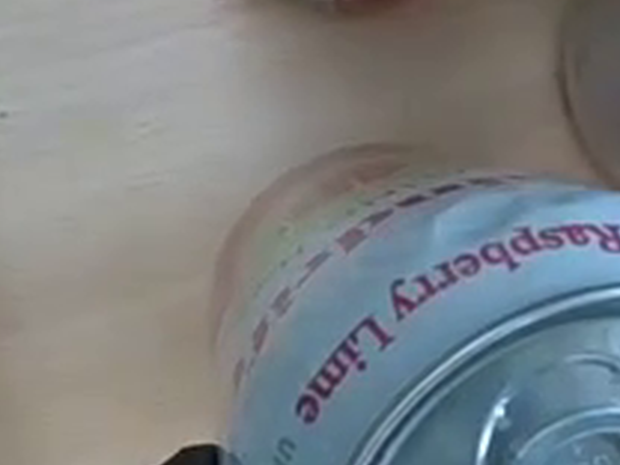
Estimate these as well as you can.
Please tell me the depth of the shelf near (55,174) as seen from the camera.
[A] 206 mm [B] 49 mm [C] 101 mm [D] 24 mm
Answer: A
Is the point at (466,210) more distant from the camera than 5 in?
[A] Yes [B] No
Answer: B
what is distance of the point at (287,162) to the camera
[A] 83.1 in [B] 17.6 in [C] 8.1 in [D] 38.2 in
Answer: C
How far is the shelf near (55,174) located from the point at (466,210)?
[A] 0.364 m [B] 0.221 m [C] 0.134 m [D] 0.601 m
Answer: C
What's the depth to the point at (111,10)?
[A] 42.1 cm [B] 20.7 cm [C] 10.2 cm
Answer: B
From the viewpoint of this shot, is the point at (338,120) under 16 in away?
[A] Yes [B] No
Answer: A
